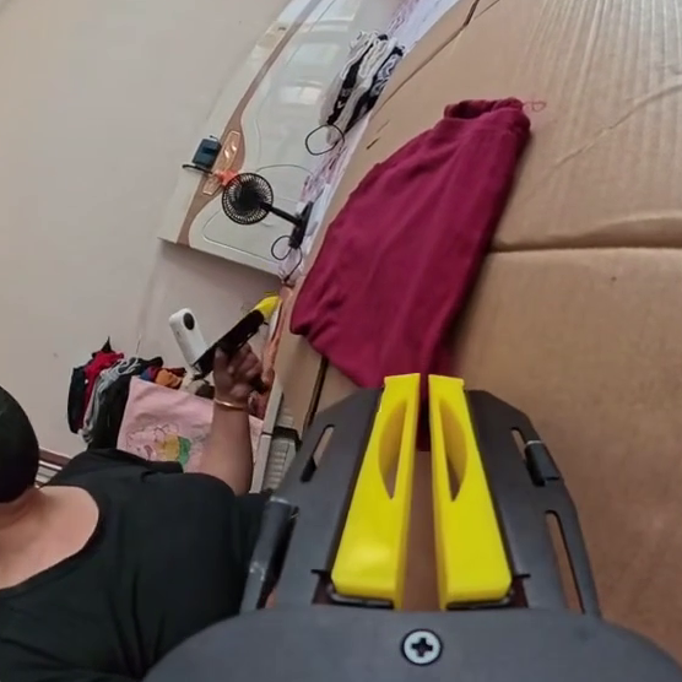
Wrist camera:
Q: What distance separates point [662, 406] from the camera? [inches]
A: about 4.5 inches
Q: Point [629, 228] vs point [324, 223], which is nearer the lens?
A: point [629, 228]
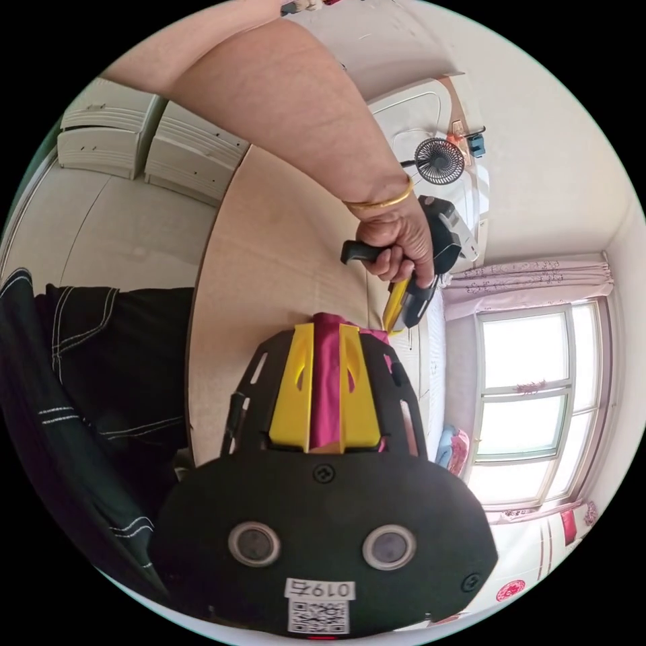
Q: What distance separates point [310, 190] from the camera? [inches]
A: about 12.6 inches
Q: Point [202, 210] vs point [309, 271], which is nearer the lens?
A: point [309, 271]
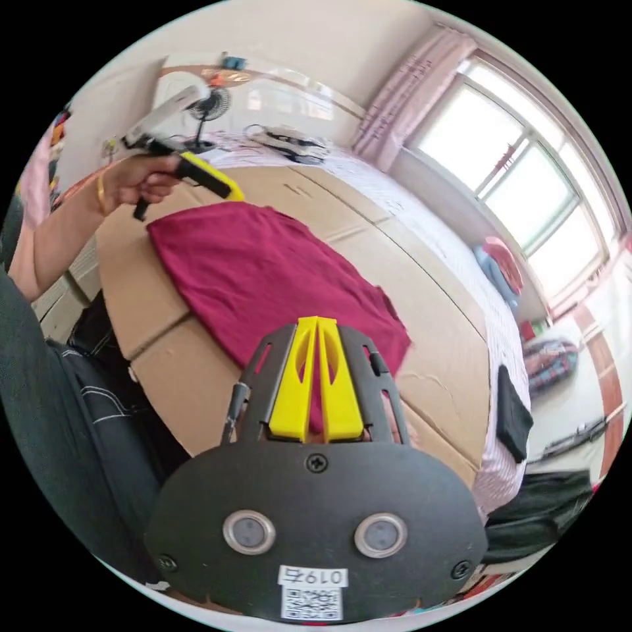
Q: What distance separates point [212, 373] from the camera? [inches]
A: about 10.9 inches
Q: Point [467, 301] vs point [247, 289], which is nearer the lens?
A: point [247, 289]
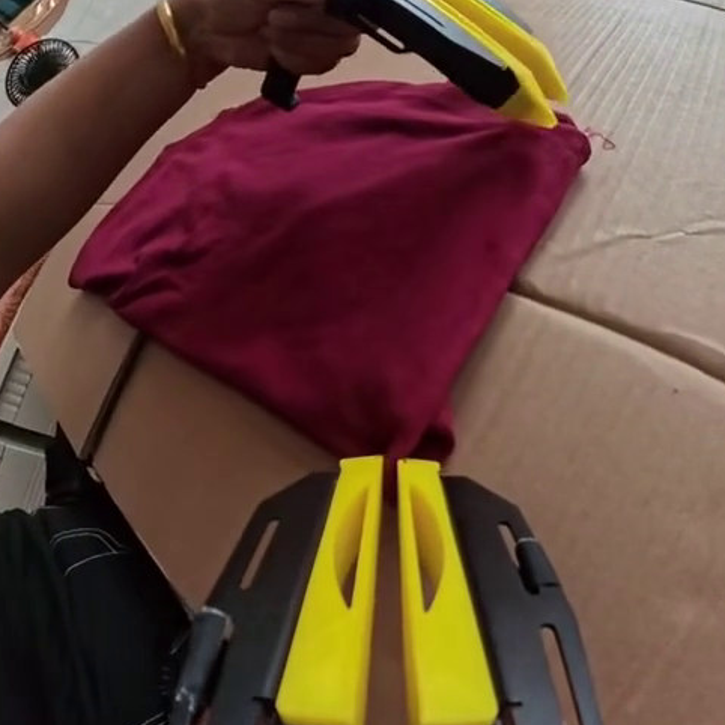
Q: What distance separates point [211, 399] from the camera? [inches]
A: about 15.2 inches
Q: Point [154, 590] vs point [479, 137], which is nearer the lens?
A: point [479, 137]
